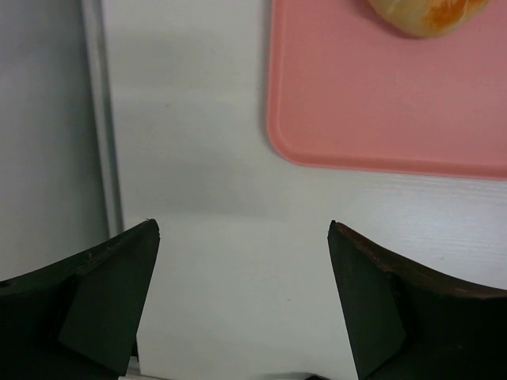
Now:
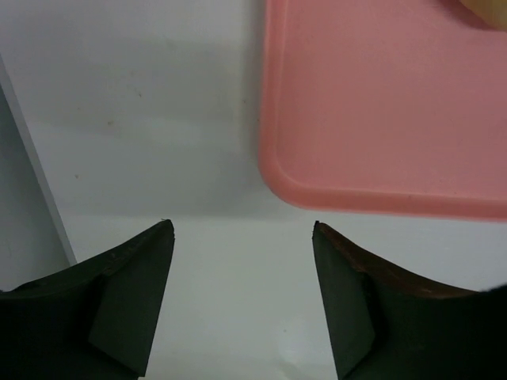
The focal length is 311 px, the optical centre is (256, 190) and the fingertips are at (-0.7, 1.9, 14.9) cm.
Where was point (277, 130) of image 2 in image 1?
[280, 108]
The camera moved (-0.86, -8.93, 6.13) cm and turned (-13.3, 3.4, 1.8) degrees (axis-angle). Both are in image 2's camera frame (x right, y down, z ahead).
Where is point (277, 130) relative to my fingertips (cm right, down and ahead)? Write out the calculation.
Match in image 1: (280, 108)
Lens distortion: small
Corrected for the turn = (280, 108) rotated by (13.3, -3.4, -1.8) degrees = (259, 24)
Disparity in y = 24 - 130 = -106 px
Pixels from centre = 24 - 190 = -166 px
Depth = (focal length * move down - pixels from centre * move ahead) / disparity = (311 * (-8.93) - (-166) * 6.13) / (-106) = (-2777.23 - (-1017.58)) / (-106) = -1759.65 / (-106) = 16.6 cm
Right of the camera = (x - centre x) * depth / focal length = (277 - 256) * 16.6 / 311 = 1.1 cm
Down from the camera = (y - centre y) * depth / focal length = (130 - 190) * 16.6 / 311 = -3.2 cm
From the fingertips = (right, down, depth) - fingertips = (1.1, -3.2, 16.6) - (-0.7, 1.9, 14.9) = (1.8, -5.1, 1.7) cm
Between the fingers? no
